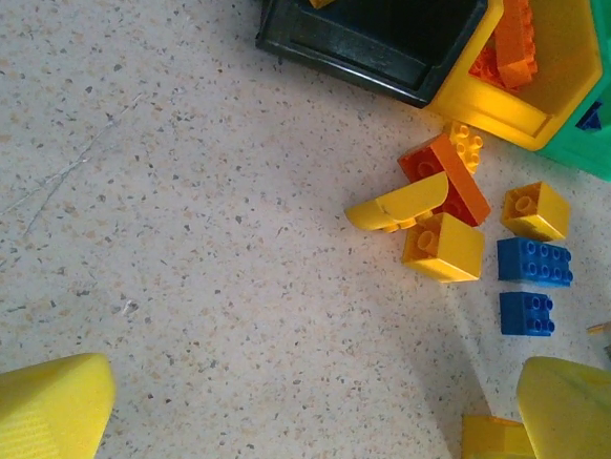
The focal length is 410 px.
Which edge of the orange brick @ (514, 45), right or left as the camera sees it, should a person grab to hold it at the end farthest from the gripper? right
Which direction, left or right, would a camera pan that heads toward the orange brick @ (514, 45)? right
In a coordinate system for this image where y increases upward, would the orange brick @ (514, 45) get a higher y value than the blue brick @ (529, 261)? yes
